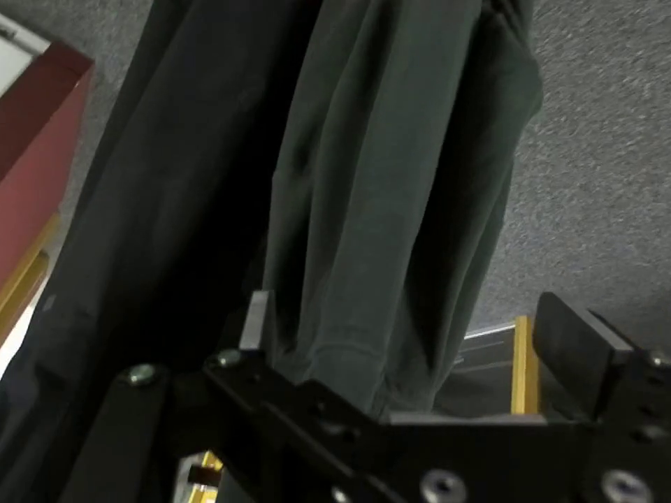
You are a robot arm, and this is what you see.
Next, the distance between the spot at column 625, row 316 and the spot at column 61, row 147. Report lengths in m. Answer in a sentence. Going straight from the spot at column 625, row 316 to the spot at column 61, row 147 covers 3.03 m.
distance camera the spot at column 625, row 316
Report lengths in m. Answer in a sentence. Measured from the camera, the spot at column 625, row 316 is 2.70 m away.
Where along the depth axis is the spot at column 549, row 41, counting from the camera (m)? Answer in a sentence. The distance between the lens and the spot at column 549, row 41 is 1.50 m.
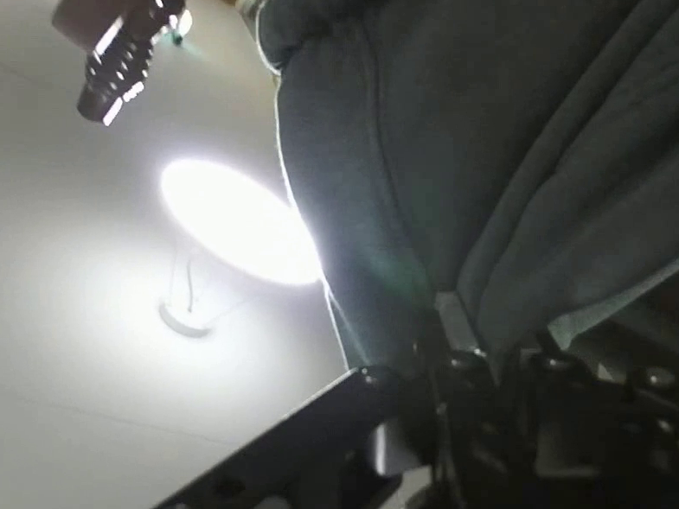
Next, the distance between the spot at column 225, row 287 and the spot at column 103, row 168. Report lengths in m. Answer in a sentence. Going straight from the spot at column 225, row 287 to the spot at column 103, row 168 covers 0.85 m.
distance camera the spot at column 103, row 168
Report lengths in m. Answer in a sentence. Measured from the camera, the spot at column 103, row 168 is 2.72 m away.
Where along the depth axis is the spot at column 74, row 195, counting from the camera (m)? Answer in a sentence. The distance between the lens and the spot at column 74, row 195 is 2.40 m.
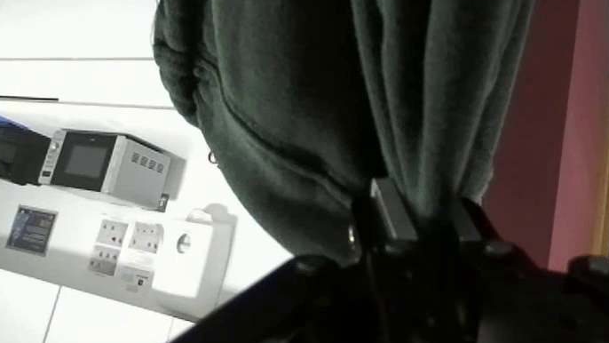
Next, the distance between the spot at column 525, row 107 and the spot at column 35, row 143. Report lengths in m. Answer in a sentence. Going straight from the spot at column 525, row 107 to the spot at column 35, row 143 covers 2.23 m.
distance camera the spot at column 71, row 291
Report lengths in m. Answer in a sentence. Measured from the camera, the spot at column 71, row 291 is 2.42 m away.
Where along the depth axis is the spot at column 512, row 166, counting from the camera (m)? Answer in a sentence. The distance between the lens and the spot at column 512, row 166 is 1.45 m.
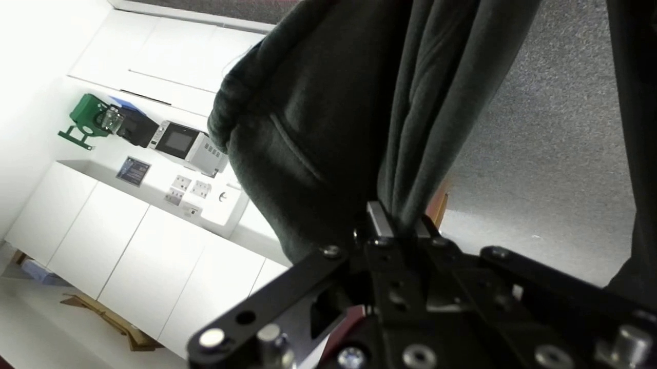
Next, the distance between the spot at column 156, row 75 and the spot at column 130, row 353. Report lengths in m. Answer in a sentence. Going straight from the spot at column 156, row 75 to the spot at column 130, row 353 covers 2.07 m.
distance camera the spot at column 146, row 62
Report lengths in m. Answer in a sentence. Measured from the camera, the spot at column 146, row 62 is 2.73 m away.
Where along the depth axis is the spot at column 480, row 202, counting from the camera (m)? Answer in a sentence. The distance between the lens and the spot at column 480, row 202 is 4.11 m.
